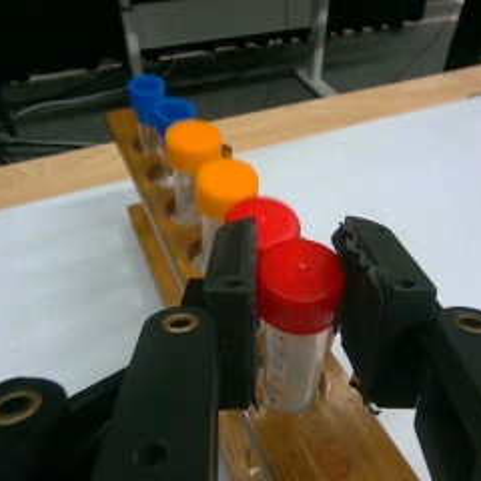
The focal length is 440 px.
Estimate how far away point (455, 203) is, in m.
0.337
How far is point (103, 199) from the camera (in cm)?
33.4
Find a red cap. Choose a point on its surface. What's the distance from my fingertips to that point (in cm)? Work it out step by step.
Where the fingertips would meet: at (295, 269), depth ≈ 11.4 cm
Red cap: at (301, 271), depth ≈ 9.2 cm
Ahead = object depth - fingertip depth = 9.2 - 11.4 = -2.2 cm
Right of the fingertips ≈ 0.0 cm
Down from the fingertips ≈ -0.1 cm
Distance = √(ahead² + right² + down²) = √((-2.2)² + 0.0² + (-0.1)²) = 2.2 cm
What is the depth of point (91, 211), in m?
0.322
